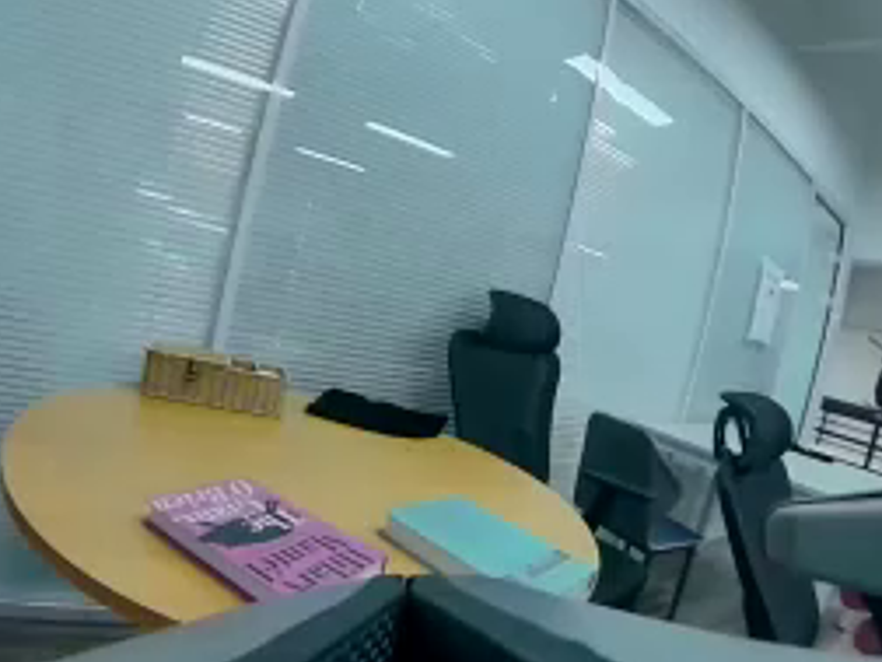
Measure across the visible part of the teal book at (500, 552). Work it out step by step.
True size ≈ 26.4 cm
Endpoints: (389, 515), (588, 582)
Apparent size = sqrt((588 - 389)^2 + (582 - 515)^2) = 210 px
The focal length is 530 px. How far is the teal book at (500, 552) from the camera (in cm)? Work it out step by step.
Distance from the camera = focal length * true size / apparent size = 530 * 26.4 / 210 = 66.6 cm
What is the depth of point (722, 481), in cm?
85.6
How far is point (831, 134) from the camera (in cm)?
296.3
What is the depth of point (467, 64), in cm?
147.0
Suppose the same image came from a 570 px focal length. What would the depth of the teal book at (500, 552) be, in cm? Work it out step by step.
Distance from the camera = focal length * true size / apparent size = 570 * 26.4 / 210 = 71.7 cm
